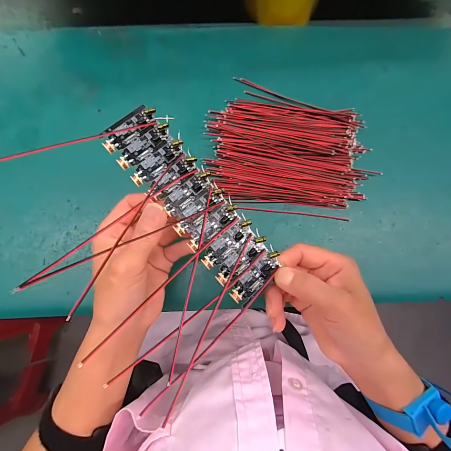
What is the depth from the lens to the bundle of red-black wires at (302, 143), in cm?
28.4
